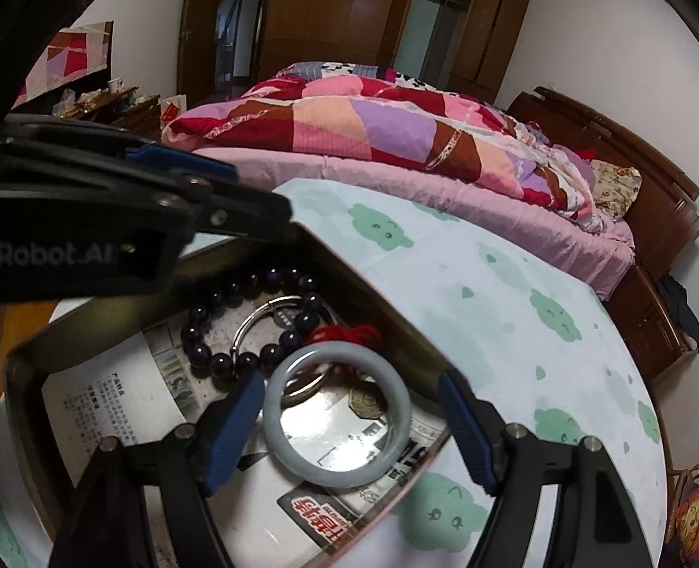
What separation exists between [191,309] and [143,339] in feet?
0.120

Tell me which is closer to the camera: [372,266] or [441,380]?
[441,380]

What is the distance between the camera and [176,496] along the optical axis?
45mm

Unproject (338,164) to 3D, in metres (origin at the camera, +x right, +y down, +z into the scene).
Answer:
(-0.028, -0.306, 0.694)

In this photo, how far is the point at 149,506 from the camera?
0.080 metres

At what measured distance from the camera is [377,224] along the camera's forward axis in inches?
10.13

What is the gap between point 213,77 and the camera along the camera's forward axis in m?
2.767

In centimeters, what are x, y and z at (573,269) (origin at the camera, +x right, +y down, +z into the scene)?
(90.3, -7.2, 91.1)

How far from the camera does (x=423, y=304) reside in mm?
208

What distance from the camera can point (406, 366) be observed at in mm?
149

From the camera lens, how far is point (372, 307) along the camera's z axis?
0.503 ft

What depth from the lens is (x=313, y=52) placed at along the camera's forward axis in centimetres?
222.8

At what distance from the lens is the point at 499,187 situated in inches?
31.66

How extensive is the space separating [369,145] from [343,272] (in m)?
0.652

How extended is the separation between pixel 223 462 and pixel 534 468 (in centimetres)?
8.8

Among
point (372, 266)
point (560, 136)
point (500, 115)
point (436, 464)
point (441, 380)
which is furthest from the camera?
point (560, 136)

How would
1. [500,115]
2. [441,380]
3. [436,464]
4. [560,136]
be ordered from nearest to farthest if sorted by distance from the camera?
[441,380] < [436,464] < [500,115] < [560,136]

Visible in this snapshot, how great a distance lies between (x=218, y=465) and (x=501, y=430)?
0.278 feet

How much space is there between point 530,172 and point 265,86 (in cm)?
112.8

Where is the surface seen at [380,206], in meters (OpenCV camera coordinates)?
(0.031, -0.077, 0.279)

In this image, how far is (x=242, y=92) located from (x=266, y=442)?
13.901ft

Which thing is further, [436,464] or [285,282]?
[285,282]

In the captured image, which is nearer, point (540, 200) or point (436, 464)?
point (436, 464)
